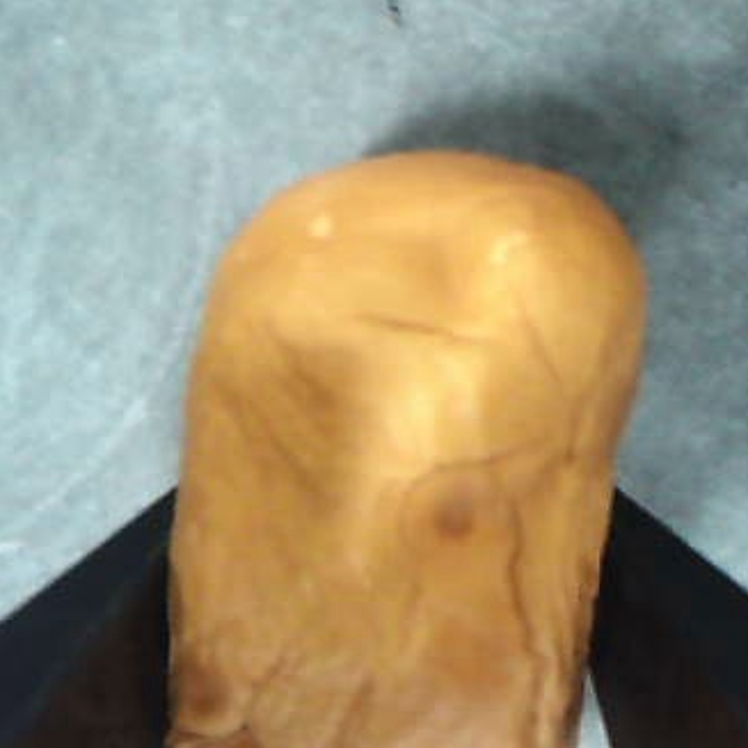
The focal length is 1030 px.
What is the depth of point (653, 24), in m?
0.128
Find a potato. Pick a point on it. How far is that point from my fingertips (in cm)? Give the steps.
Where the fingertips would meet: at (388, 516), depth ≈ 12.3 cm
Potato: at (408, 412), depth ≈ 8.9 cm
Forward = object depth - fingertip depth = 8.9 - 12.3 = -3.4 cm
Right of the fingertips ≈ 0.1 cm
Down from the fingertips ≈ -1.7 cm
Distance = sqrt(forward^2 + right^2 + down^2) = sqrt((-3.4)^2 + 0.1^2 + (-1.7)^2) = 3.8 cm
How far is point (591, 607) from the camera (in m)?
0.097
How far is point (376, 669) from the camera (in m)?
0.088
